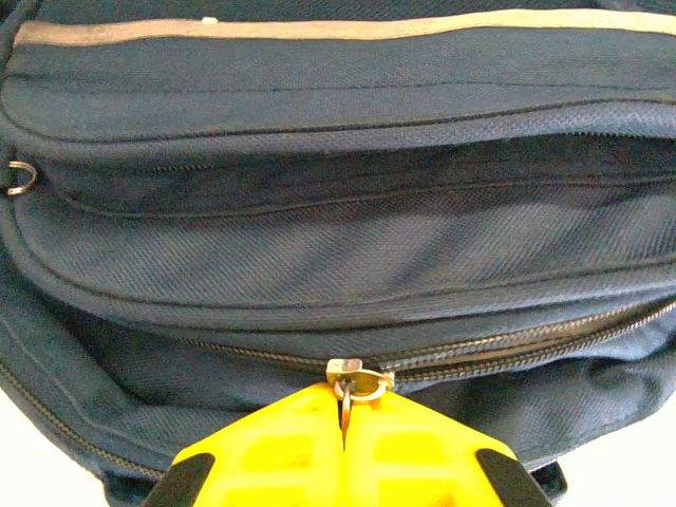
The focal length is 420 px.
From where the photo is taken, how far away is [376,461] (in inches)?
2.43

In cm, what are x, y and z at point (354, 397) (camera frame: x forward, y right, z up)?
(8.2, 0.3, -2.9)

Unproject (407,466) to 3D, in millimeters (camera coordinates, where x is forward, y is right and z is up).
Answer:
(60, 10, -31)

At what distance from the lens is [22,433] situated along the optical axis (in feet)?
0.556

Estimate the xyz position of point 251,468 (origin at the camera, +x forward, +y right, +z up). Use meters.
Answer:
(0.061, -0.013, -0.032)

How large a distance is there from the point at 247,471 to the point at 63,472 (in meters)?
0.160

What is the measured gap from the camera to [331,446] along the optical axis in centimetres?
6.5

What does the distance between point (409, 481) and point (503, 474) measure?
0.013 meters

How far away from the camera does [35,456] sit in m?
0.169

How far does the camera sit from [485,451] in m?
0.063

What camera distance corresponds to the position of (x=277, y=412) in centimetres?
7.7

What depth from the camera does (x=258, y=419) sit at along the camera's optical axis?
74 mm

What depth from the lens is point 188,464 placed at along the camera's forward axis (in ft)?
0.199

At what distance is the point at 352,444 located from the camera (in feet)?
0.216
